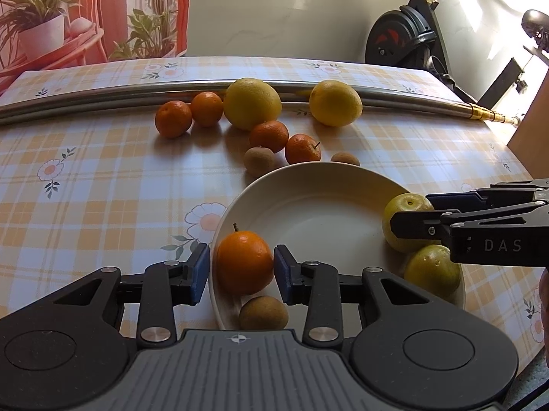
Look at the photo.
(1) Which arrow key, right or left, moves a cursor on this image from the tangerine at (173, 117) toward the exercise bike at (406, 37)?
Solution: right
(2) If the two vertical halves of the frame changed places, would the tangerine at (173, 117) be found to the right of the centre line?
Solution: yes
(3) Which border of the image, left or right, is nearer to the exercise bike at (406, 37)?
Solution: right
